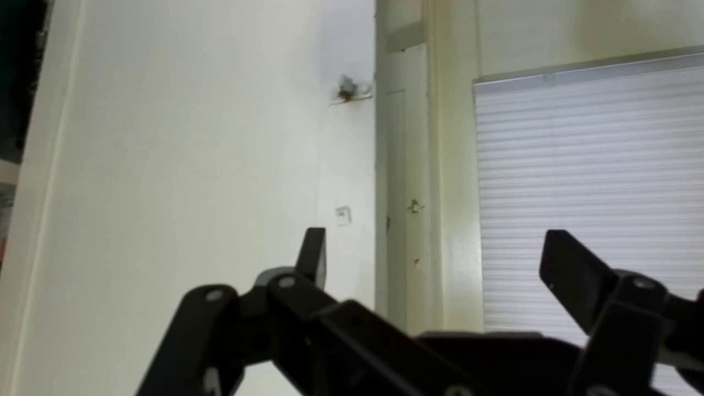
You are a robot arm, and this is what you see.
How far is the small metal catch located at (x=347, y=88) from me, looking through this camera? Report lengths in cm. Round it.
26

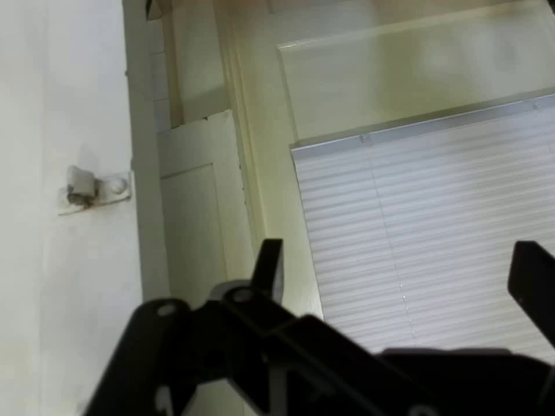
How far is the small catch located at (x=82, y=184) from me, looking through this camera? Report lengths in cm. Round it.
17

